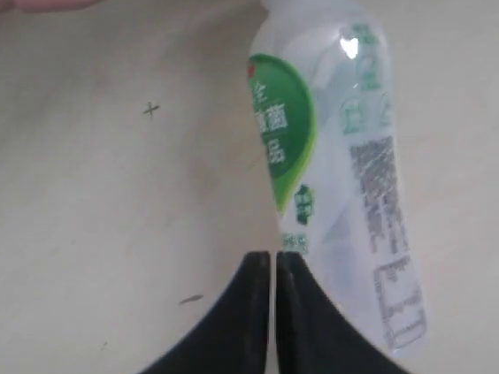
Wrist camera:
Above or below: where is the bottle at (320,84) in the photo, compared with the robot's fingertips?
above
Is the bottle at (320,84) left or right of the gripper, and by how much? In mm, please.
17 mm to the right
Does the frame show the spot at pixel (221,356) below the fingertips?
yes
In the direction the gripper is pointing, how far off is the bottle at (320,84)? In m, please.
around 0.066 m
